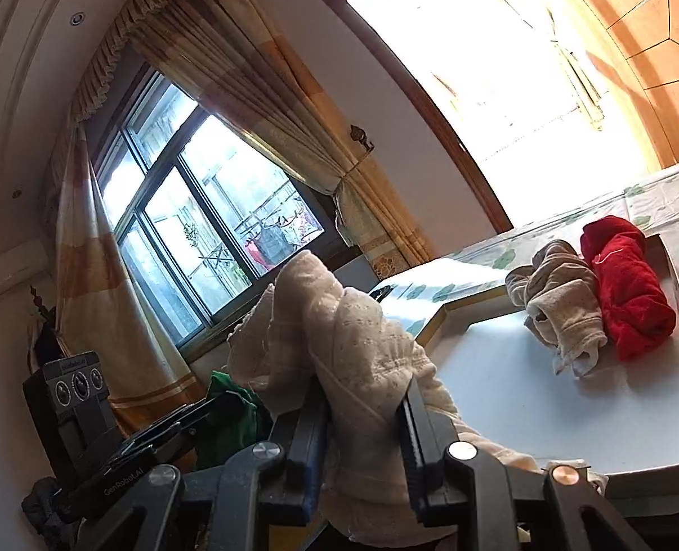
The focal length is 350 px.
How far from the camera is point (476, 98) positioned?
2200 mm

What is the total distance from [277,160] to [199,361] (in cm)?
139.7

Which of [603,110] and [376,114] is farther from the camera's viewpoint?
[603,110]

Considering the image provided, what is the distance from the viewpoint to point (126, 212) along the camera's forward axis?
75.22 inches

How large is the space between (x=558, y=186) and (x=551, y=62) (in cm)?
99.9

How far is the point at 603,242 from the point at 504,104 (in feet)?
8.213

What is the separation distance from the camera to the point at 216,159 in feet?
5.143

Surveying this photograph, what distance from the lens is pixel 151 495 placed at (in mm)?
60

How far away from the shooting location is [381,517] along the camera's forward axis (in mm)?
96

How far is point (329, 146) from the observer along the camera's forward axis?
1184mm

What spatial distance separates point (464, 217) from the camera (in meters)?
1.185

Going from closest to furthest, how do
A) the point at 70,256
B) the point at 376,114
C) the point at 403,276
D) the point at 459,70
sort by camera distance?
the point at 403,276 < the point at 376,114 < the point at 70,256 < the point at 459,70

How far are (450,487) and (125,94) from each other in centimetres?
225.4

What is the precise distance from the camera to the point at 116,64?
1.401 meters

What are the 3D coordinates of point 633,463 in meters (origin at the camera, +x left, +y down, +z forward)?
(-0.161, 0.102, 0.115)

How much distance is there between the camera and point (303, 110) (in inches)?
45.49

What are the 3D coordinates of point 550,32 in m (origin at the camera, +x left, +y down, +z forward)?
(-1.530, -1.877, 1.732)

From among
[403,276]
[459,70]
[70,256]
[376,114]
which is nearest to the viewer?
[403,276]

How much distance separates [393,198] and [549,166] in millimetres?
1764

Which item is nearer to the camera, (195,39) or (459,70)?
(195,39)

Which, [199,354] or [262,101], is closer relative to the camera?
[262,101]

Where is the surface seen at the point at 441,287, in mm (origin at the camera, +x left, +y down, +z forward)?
(-177, 19, 582)

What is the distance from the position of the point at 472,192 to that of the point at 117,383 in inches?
79.28
